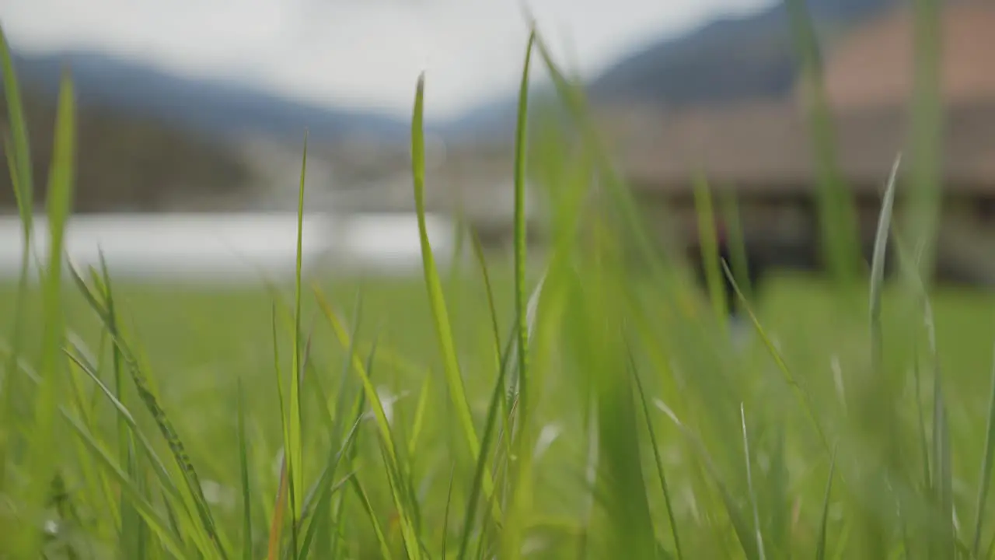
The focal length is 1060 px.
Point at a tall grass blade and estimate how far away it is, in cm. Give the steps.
Pixel: (53, 312)
Edge pixels: (29, 555), (68, 77)
Apparent span = sqrt((68 - 29)**2 + (555 - 77)**2) = 480 px
True span ~ 12.0 cm
Distance from the camera = focal length * true span / apparent span = 1060 * 12.0 / 480 = 26.5 cm
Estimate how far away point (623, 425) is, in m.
0.256
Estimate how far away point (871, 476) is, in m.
0.254
